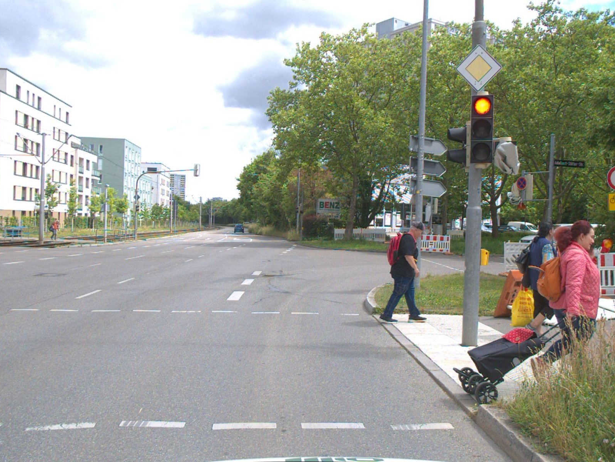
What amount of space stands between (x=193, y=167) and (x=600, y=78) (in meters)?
38.3

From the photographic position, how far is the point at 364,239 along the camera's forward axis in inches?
1806

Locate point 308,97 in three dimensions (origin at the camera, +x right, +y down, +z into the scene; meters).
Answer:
(0.11, -9.44, 45.97)

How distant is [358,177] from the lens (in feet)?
181

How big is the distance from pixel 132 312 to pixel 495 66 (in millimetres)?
6975

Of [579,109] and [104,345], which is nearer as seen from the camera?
[104,345]

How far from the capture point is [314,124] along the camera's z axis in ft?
141

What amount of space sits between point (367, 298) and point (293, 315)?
289cm

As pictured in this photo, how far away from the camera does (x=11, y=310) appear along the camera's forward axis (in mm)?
10680

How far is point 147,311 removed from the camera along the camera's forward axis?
10.8 metres

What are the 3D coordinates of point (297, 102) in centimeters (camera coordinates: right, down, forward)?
(-74, -905, 4612)

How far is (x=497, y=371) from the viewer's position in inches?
209

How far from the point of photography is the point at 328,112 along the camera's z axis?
42200 millimetres

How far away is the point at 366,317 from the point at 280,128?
3600cm

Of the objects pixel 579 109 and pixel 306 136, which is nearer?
pixel 579 109

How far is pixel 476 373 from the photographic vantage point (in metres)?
5.59

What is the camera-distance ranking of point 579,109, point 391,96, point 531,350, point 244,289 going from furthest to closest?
1. point 391,96
2. point 579,109
3. point 244,289
4. point 531,350

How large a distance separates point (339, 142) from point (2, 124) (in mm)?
42310

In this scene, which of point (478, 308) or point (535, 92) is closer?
point (478, 308)

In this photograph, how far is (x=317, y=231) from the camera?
179 ft

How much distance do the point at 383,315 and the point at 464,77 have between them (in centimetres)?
383

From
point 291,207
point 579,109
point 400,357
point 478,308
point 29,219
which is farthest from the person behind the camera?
point 29,219

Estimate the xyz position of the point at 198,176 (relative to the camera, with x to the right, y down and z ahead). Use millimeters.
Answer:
(-9310, -4458, 52766)
